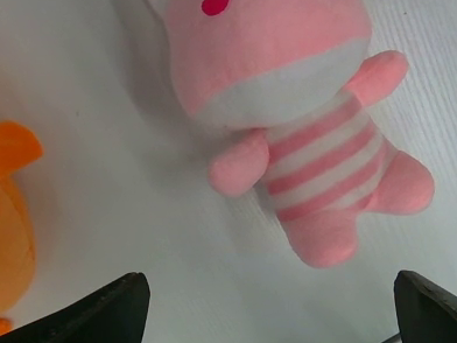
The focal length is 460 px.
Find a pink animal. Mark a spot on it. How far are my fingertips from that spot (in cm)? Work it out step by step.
Where the fingertips would meet: pixel (270, 284), depth ≈ 14.9 cm
Pink animal: pixel (267, 23), depth ≈ 21.2 cm
Ahead = object depth − fingertip depth = 21.2 − 14.9 = 6.3 cm
Right of the fingertips ≈ -0.1 cm
Down from the fingertips ≈ -11.3 cm
Straight-line distance = √(ahead² + right² + down²) = √(6.3² + (-0.1)² + (-11.3)²) = 12.9 cm
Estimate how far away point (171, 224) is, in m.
0.318
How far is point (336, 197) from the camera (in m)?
0.264
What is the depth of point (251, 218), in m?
0.326
